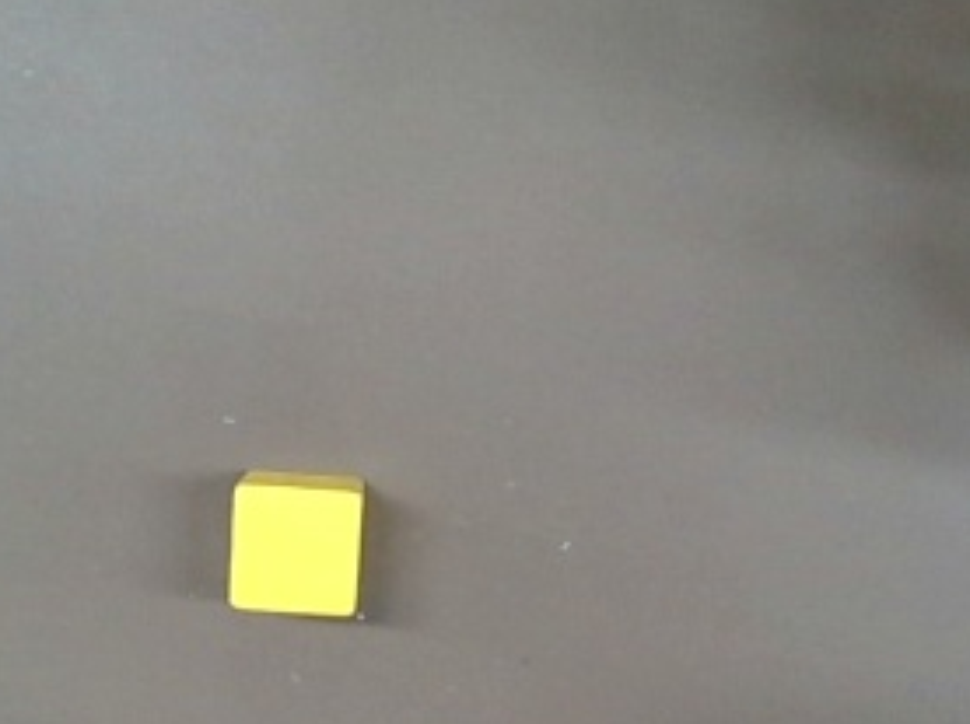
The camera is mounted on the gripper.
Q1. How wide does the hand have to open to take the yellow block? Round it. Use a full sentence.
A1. To grasp the yellow block, the gripper must open about 0.05 m.

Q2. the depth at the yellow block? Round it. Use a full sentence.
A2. The distance from the camera to the yellow block is 0.52 m.

